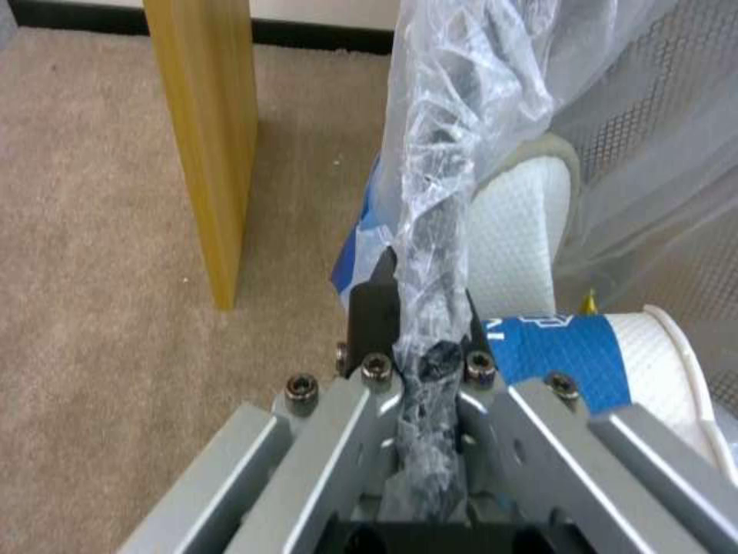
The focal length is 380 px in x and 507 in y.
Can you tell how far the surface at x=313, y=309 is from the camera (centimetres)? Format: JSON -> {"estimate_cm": 57.7}
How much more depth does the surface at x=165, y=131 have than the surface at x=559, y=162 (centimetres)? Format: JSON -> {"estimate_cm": 58.2}
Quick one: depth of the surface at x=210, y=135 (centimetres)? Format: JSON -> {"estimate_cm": 43.2}
